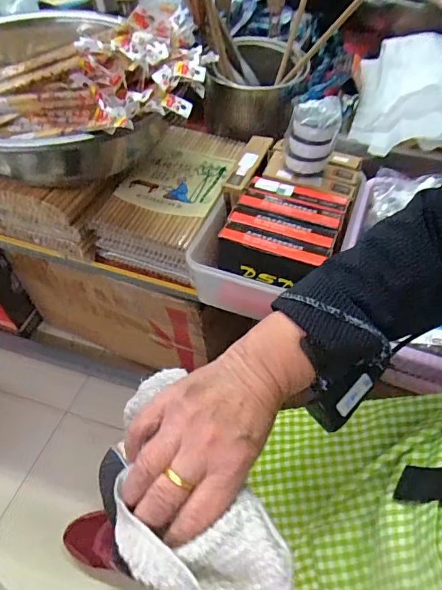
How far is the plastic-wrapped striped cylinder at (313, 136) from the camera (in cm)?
57.2
